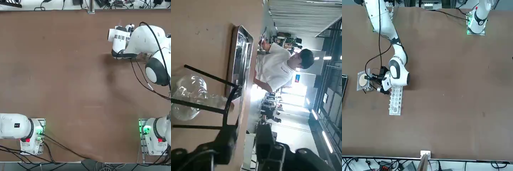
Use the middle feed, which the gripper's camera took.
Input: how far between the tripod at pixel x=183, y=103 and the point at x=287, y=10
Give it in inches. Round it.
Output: 199 inches
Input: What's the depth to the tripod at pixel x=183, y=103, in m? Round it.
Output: 0.17 metres
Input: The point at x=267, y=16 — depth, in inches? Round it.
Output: 175 inches
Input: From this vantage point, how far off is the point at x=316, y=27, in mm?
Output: 5201 millimetres
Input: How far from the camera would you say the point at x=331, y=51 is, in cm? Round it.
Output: 544 centimetres
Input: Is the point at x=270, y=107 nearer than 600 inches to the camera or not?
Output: Yes
